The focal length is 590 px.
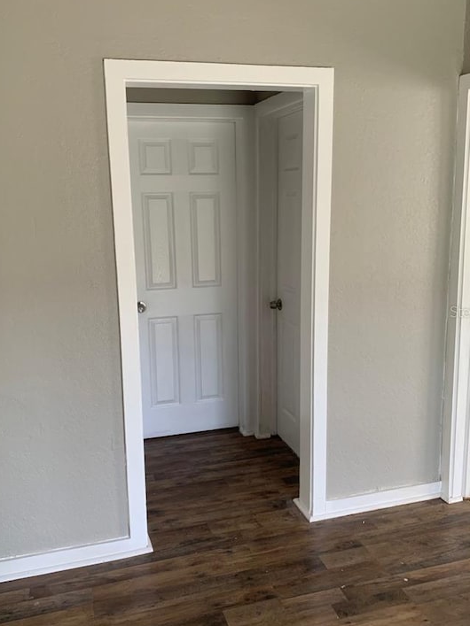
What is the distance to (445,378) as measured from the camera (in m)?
2.86

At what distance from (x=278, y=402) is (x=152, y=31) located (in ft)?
7.55

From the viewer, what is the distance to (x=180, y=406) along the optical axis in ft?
12.3

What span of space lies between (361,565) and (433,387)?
920 millimetres

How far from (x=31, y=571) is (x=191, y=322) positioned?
169 cm

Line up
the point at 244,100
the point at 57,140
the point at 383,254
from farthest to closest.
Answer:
the point at 244,100 → the point at 383,254 → the point at 57,140

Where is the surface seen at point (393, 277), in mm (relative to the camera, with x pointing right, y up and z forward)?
(725, 163, 2684)

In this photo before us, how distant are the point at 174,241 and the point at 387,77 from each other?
61.2 inches

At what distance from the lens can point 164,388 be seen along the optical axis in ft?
12.1

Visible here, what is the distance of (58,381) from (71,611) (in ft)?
2.86

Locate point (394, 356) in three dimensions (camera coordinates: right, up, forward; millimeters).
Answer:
(752, -205, 2771)

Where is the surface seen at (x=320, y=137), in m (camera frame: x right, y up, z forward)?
(0.36, 0.74, 2.46)

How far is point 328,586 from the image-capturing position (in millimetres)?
2333

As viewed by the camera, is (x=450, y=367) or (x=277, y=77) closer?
(x=277, y=77)

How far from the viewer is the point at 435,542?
103 inches

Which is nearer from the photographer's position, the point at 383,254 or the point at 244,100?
the point at 383,254

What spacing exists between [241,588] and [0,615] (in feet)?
3.00

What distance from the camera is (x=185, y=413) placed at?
149 inches

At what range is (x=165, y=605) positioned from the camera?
224 cm

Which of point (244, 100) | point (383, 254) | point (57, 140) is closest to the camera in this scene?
point (57, 140)

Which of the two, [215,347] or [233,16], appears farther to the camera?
[215,347]

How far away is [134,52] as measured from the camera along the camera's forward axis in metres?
2.20

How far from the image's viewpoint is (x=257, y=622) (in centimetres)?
215
